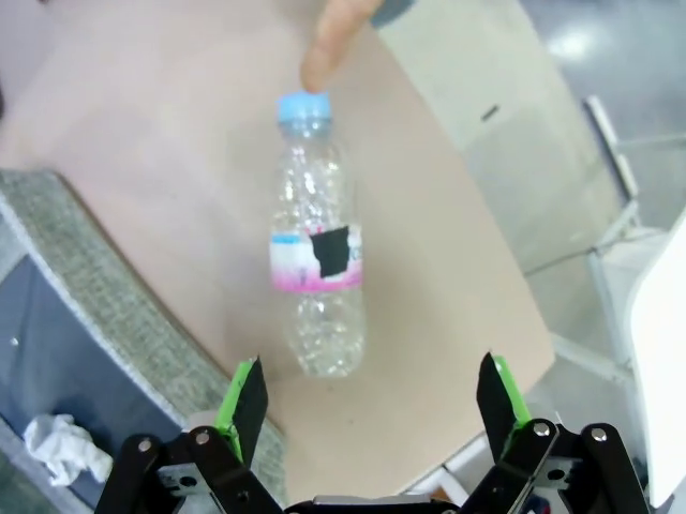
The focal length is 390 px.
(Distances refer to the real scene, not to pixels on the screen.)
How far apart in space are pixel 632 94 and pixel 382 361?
1.89m

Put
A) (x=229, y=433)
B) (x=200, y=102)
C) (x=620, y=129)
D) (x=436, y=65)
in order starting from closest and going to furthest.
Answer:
1. (x=229, y=433)
2. (x=200, y=102)
3. (x=436, y=65)
4. (x=620, y=129)

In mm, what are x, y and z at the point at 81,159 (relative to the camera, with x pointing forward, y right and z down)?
(221, -177, -72)

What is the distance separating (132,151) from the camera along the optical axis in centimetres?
22.9

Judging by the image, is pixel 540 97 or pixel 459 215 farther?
pixel 540 97

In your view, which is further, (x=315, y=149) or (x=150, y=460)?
(x=315, y=149)

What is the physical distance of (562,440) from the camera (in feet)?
0.29

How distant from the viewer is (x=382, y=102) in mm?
259

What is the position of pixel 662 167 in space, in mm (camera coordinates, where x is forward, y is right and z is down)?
(1379, 1519, -462)

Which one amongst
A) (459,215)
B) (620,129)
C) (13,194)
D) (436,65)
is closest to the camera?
(13,194)

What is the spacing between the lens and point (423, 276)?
284 mm

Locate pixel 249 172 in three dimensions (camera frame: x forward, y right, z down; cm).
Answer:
(24.8, -6.0, -6.0)

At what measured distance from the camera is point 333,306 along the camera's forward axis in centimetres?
22.1

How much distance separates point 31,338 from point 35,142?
143mm

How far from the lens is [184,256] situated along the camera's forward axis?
24.7cm

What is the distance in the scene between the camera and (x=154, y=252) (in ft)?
0.79

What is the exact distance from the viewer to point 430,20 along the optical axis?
1.11 meters

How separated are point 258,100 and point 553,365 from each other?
5.286 feet

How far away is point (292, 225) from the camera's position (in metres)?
0.21

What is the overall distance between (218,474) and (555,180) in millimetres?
1508

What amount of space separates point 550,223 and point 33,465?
153.2 cm

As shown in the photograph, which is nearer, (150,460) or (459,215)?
(150,460)

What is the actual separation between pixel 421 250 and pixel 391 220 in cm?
3.2
